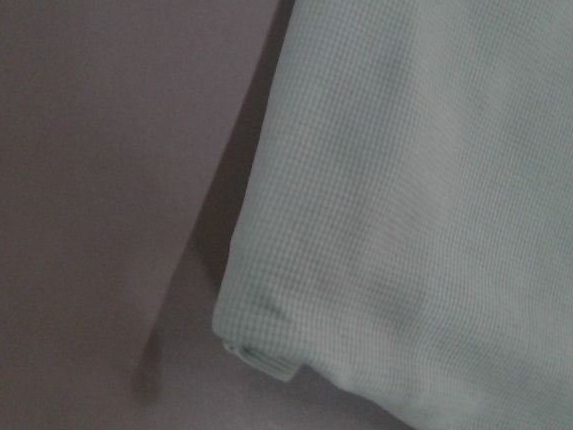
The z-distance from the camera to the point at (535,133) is 20.1cm.
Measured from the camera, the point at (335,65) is 16.5cm away.
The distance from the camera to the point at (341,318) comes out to 15.7cm.
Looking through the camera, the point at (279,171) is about 15.7cm away.
